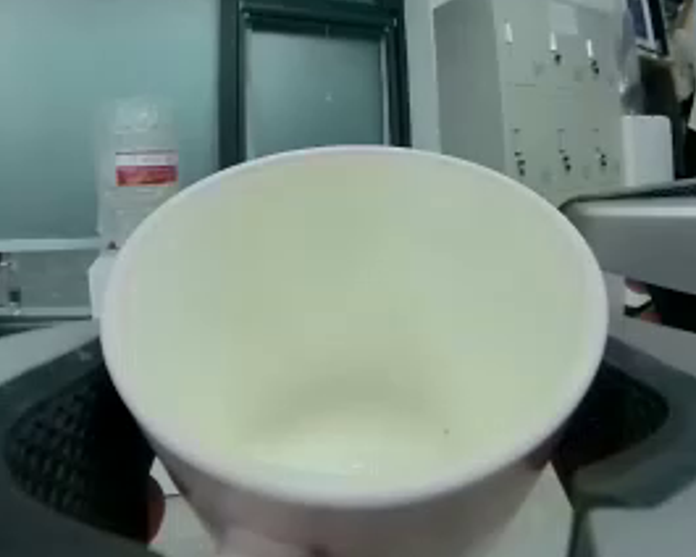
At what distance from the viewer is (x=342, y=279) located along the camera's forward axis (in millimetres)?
111

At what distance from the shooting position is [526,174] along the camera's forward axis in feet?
4.74

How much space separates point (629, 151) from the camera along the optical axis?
5.548 feet

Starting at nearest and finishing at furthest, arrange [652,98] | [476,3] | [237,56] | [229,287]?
1. [229,287]
2. [476,3]
3. [237,56]
4. [652,98]

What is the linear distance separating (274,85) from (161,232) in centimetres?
184.3

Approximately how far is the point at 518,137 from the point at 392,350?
60.14 inches

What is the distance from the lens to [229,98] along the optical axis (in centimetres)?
155.9

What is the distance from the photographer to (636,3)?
87.20 inches

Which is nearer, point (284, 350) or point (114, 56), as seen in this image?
point (284, 350)

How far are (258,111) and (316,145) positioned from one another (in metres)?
0.33

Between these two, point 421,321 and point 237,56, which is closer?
point 421,321

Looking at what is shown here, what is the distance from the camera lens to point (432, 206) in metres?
0.10

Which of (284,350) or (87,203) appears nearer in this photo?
(284,350)

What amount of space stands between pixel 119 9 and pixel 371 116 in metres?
1.34

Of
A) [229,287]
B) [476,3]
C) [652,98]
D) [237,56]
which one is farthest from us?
[652,98]

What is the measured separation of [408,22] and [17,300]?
2.42 m

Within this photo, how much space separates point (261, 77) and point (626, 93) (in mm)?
1994

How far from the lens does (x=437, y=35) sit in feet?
5.11

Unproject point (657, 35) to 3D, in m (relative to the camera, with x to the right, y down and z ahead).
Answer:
(3.105, -2.081, 2.771)

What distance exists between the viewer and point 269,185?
0.10 meters

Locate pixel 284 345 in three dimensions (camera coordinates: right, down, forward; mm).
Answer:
(-17, 19, 114)

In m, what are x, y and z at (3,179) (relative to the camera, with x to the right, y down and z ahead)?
(-1.446, -0.290, 1.349)

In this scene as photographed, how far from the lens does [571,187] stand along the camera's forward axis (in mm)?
1562
